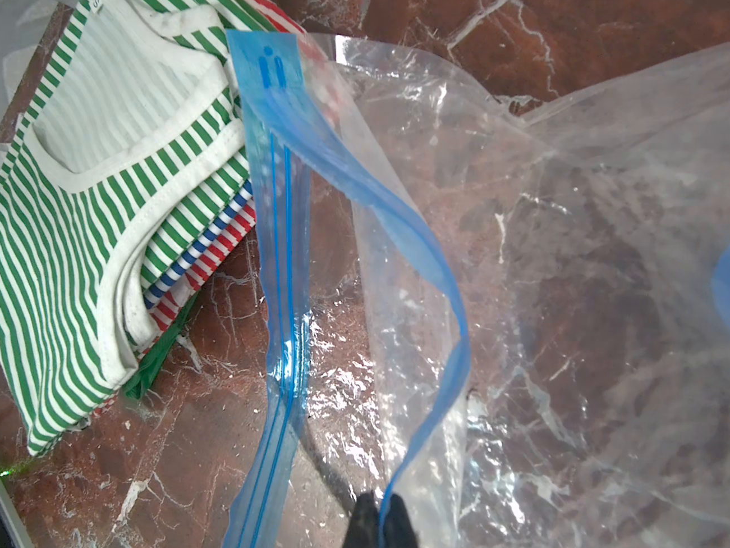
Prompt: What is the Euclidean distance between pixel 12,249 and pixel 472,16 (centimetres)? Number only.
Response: 35.9

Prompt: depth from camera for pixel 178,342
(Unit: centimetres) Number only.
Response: 29.6

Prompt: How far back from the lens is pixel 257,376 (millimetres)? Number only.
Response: 263

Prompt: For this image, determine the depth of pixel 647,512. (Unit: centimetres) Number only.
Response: 17.0

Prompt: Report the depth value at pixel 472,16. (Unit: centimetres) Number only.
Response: 23.8

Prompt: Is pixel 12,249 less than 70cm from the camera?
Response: Yep.

